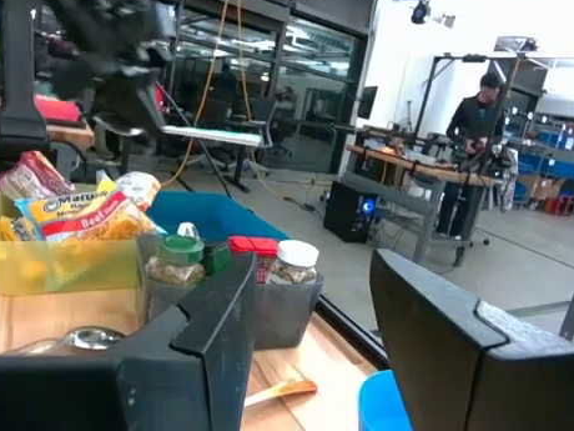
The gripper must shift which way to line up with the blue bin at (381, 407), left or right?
Right for the blue bin at (381, 407).
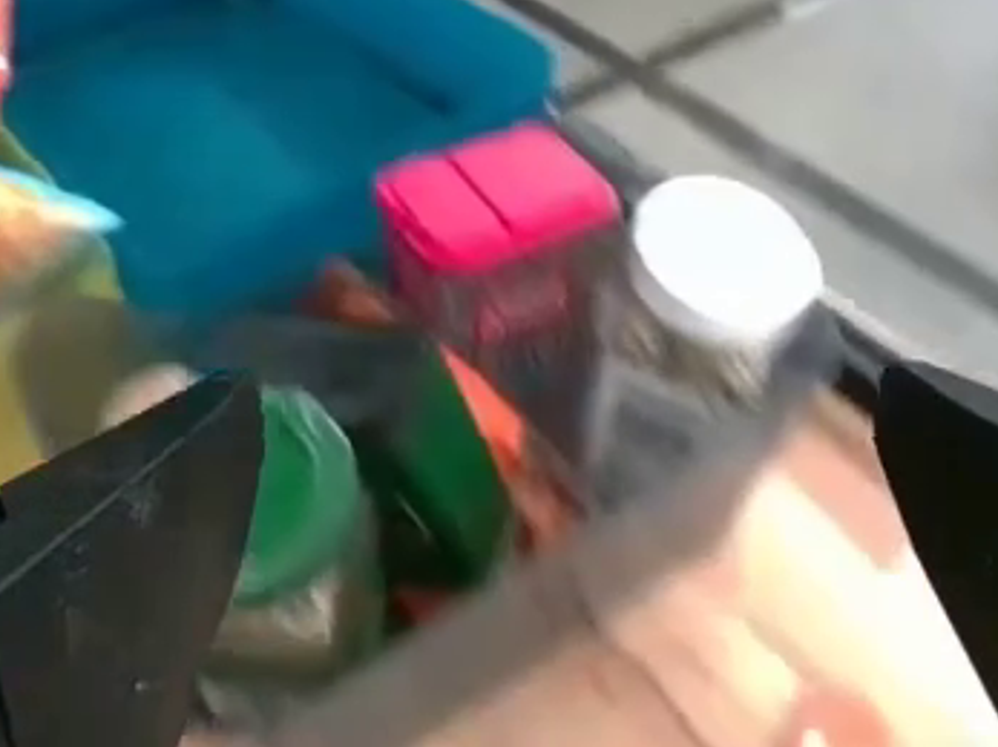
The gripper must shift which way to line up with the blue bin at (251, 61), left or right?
Left for the blue bin at (251, 61).
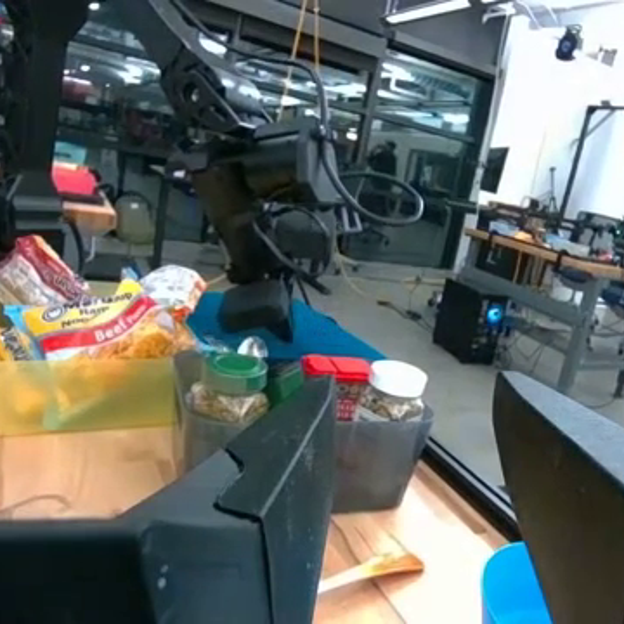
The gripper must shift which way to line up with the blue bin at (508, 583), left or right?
Right for the blue bin at (508, 583).
